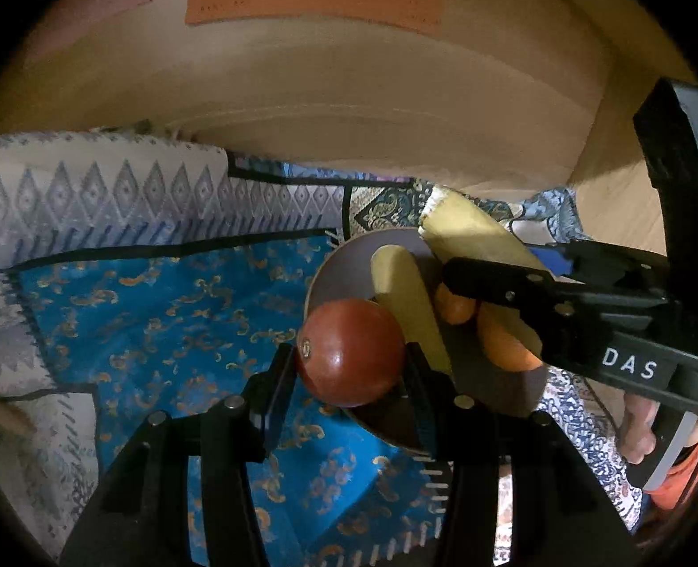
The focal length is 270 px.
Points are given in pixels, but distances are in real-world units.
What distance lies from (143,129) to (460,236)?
0.23m

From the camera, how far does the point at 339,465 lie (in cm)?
13.3

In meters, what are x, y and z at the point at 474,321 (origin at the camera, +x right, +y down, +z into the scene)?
(0.099, 0.030, 0.198)

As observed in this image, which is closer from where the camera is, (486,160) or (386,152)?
(386,152)

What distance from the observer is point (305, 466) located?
0.13 m

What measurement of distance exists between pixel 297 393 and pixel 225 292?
0.276 feet

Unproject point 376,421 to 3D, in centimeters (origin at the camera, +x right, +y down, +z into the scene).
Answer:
(1.5, 7.6, 13.7)

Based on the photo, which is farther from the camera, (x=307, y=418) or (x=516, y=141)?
(x=516, y=141)

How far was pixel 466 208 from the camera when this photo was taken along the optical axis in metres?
0.13

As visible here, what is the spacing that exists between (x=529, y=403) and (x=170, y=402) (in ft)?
0.78

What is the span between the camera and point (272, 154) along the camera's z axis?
0.21 m

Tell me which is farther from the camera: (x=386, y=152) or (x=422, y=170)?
(x=422, y=170)

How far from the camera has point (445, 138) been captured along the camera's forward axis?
0.24m

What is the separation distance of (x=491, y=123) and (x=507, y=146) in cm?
4.7

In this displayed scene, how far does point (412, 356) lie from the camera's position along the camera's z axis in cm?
10.4

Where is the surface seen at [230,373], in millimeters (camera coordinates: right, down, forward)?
(-74, 56, 152)

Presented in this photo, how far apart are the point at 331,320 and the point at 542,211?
1.163 ft

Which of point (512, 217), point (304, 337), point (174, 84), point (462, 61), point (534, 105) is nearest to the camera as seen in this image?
point (304, 337)

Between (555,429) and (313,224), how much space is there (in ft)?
0.73

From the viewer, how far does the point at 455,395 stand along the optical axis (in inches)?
3.11

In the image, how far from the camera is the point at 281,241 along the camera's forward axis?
21.7 cm

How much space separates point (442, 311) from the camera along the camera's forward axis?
0.19 metres

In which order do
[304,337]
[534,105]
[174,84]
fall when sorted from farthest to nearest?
[534,105] > [174,84] > [304,337]
